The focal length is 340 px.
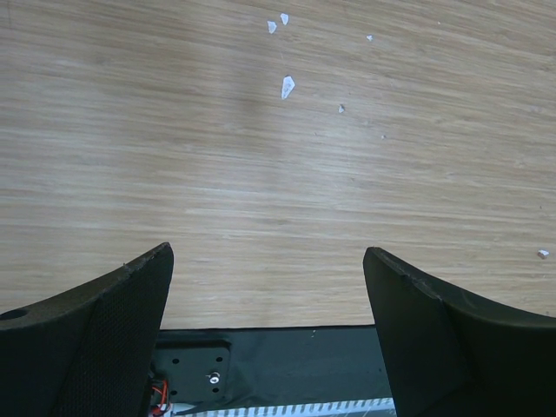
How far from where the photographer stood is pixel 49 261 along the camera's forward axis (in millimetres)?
263

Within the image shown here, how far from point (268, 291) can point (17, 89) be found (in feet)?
0.79

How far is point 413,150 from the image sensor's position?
295 mm

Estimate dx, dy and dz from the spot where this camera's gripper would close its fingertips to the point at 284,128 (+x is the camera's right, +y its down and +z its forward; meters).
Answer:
(0.008, -0.082, 0.114)

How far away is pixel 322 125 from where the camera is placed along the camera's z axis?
0.883 feet

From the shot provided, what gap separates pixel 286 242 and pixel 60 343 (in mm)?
239

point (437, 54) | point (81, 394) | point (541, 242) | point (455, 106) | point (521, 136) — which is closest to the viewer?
point (81, 394)

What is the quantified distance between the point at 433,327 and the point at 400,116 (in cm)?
23.0

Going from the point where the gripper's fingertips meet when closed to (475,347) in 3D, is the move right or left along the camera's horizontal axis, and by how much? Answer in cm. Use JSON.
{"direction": "right", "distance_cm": 4.3}

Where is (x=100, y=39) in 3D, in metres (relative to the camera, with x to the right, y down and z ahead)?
(-0.114, -0.110, 0.216)

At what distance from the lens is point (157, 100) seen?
23.7cm

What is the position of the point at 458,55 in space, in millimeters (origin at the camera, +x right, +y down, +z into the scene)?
(144, -125, 271)

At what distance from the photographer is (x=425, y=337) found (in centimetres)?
9.1

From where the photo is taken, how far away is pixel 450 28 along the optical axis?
26.1cm

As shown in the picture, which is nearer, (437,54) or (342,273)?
(437,54)

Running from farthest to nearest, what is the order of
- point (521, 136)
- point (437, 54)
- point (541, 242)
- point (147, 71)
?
1. point (541, 242)
2. point (521, 136)
3. point (437, 54)
4. point (147, 71)

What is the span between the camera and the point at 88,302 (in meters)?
0.08

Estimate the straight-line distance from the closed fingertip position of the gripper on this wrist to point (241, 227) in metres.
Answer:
0.14

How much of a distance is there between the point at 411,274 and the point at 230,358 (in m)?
0.27

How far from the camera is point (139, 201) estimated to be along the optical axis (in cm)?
26.1

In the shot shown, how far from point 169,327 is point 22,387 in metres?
0.27

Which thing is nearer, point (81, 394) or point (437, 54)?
point (81, 394)

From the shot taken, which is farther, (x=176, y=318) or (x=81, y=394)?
(x=176, y=318)

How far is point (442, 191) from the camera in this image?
31.8 centimetres

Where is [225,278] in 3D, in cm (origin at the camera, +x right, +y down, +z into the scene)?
(-4.7, 6.0, 30.3)

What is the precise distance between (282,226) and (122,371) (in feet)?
0.68

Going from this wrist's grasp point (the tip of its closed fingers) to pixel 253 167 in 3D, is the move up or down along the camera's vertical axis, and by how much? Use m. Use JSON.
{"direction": "up", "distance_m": 0.052}
